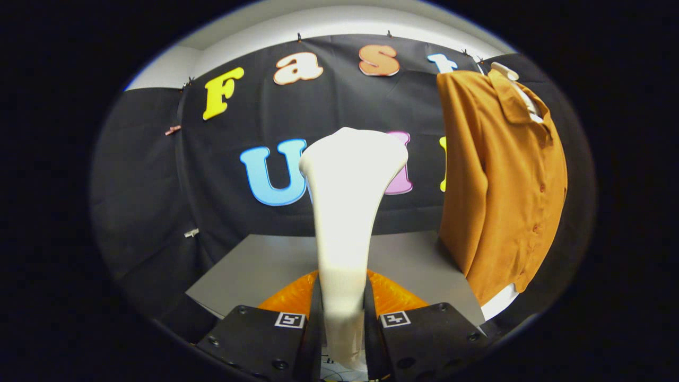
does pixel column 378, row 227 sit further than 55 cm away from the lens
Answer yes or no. Yes
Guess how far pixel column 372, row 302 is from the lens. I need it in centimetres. That's 8.3 cm.
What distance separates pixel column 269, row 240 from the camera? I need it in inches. About 17.4 in.
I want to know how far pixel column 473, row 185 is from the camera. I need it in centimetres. Depth: 20.3 cm.
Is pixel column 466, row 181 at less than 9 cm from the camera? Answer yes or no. No
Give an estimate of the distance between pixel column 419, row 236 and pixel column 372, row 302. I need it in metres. Close to 0.340 m.
